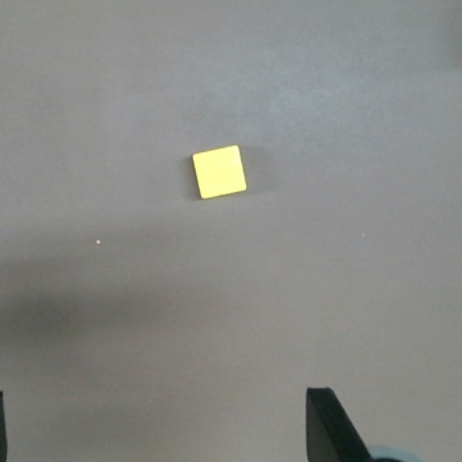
**Question:** To pick up the yellow block at pixel (220,174), how wide is it across (centimeters)? Answer in a sentence.
**Answer:** The yellow block at pixel (220,174) is roughly 5.0 cm across.

**Question:** From the camera, how far is the yellow block at pixel (220,174) (centimeters)? Answer in a sentence.
**Answer:** The depth at the yellow block at pixel (220,174) is 55.7 cm.

